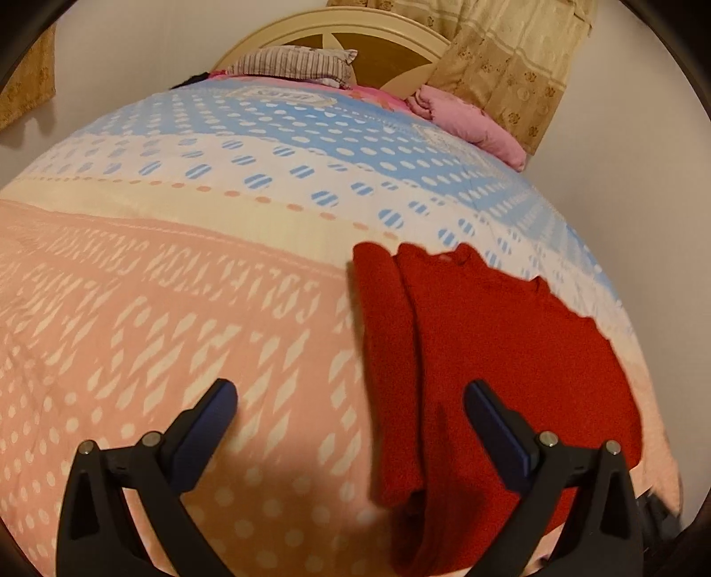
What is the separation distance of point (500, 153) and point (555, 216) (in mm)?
473

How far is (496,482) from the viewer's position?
4.16 inches

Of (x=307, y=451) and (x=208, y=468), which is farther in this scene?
(x=307, y=451)

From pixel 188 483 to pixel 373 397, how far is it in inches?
4.54

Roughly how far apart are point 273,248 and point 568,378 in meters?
0.294

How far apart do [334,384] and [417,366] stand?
49 millimetres

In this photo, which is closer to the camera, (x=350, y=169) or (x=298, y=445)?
(x=298, y=445)

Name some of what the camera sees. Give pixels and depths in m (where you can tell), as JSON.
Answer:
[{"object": "bed", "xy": [178, 311], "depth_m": 0.151}, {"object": "red garment", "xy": [489, 346], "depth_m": 0.178}, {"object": "striped pillow", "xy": [293, 65]}]

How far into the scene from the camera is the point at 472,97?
1.112 meters

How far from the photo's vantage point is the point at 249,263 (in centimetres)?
19.0

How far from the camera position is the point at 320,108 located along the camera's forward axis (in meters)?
0.577

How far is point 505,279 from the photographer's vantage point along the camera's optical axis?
271mm

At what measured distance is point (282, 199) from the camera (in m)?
0.249

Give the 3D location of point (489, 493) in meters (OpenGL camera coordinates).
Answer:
(0.075, -0.100, -0.102)

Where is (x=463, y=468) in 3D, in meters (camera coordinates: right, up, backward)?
(0.059, -0.083, -0.109)

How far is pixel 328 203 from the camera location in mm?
266

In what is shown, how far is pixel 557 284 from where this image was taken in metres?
0.344
